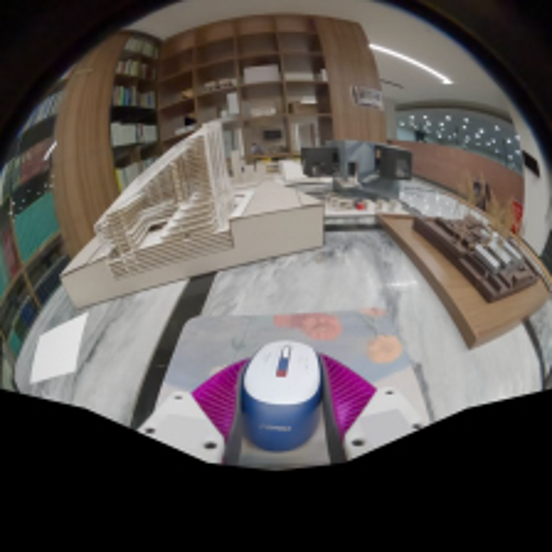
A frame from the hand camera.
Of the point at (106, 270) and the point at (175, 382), the point at (106, 270) is higher.
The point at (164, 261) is 4.3 cm above the table.
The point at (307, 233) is 3.4 cm above the table.
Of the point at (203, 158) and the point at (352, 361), the point at (203, 158) is higher.
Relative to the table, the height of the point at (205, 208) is 11.3 cm.
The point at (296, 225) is 5.4 cm above the table.
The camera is 19.1 cm above the table.
